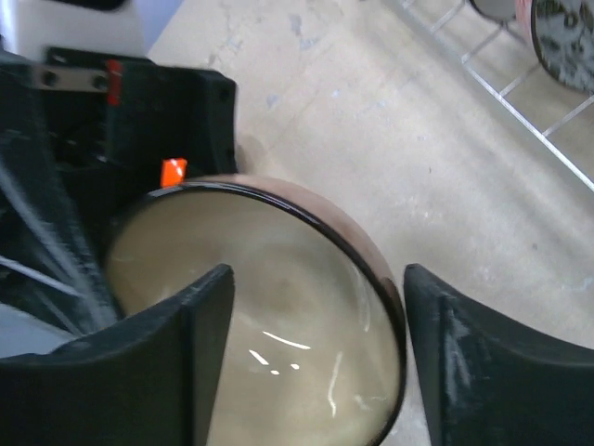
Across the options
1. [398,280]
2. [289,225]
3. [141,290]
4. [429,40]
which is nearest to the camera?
[289,225]

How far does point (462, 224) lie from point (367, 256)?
0.526ft

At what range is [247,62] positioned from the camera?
1.577 ft

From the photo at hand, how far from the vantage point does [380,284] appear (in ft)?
0.41

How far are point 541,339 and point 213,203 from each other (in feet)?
0.38

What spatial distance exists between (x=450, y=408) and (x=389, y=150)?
25.3 centimetres

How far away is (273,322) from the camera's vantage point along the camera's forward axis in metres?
0.17

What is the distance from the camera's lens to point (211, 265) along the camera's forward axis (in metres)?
0.17

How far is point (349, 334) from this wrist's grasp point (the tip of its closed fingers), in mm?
29

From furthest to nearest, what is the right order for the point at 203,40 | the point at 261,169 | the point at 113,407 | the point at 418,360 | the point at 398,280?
the point at 203,40
the point at 261,169
the point at 398,280
the point at 418,360
the point at 113,407

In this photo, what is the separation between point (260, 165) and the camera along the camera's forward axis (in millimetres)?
410

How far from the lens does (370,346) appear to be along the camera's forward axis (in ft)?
0.48

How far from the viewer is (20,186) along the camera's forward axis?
0.482 feet

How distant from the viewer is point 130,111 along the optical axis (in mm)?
196

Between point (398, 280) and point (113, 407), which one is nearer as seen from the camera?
point (113, 407)

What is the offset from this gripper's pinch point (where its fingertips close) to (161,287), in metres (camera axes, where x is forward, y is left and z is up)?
(0.027, 0.066, -0.010)

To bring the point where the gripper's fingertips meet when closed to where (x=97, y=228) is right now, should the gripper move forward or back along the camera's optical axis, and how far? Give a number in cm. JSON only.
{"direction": "forward", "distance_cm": 5.5}

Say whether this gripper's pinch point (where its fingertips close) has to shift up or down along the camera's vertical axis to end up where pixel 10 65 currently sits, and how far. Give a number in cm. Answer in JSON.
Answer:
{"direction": "up", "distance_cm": 7.2}

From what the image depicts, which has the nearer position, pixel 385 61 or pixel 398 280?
pixel 398 280

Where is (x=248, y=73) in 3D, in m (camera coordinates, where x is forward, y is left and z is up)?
(0.472, 0.055, 0.172)

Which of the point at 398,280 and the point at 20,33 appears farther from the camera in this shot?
the point at 398,280

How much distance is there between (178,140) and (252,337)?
11.3cm

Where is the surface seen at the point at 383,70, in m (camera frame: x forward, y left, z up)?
(0.349, -0.076, 0.133)

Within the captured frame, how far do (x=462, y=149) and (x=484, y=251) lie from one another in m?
0.08

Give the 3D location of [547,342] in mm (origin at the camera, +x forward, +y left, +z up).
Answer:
(74, -48, -23)

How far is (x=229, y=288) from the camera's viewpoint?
140 millimetres

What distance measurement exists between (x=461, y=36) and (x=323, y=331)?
26.9 centimetres
